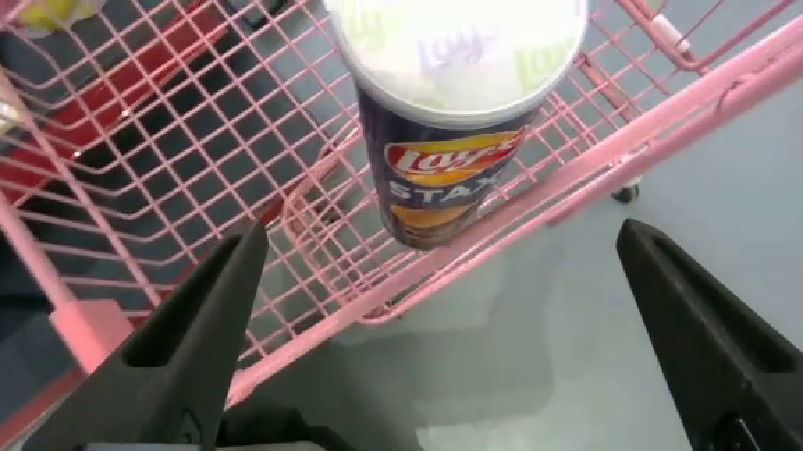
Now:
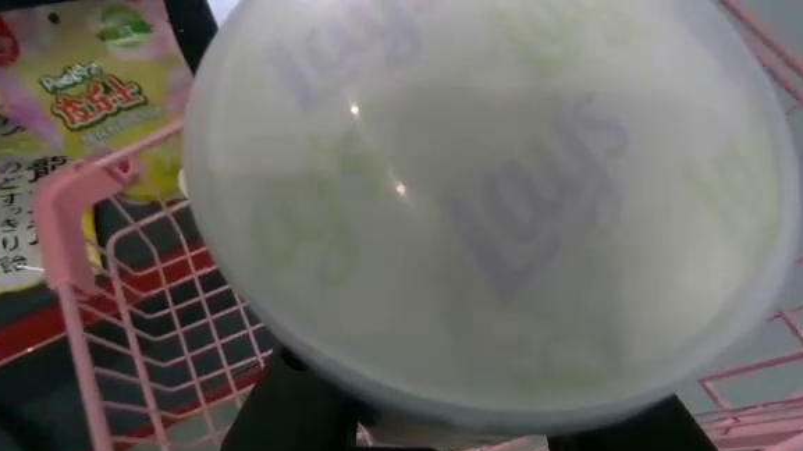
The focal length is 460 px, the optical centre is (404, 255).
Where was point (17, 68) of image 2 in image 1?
out of view
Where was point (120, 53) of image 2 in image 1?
out of view
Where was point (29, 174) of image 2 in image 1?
out of view
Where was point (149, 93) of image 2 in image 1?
out of view
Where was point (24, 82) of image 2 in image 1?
out of view
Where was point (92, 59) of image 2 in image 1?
out of view
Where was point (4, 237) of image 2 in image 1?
out of view
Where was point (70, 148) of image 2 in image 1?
out of view
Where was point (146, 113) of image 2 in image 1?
out of view
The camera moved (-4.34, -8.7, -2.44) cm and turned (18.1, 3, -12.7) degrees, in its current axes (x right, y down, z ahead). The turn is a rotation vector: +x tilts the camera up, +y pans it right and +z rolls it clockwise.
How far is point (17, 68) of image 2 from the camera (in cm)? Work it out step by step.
Same point in image 1: out of view, so can't triangulate
Estimated depth ≈ 39.2 cm
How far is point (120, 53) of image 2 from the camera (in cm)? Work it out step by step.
Same point in image 1: out of view, so can't triangulate
Estimated depth ≈ 39.7 cm
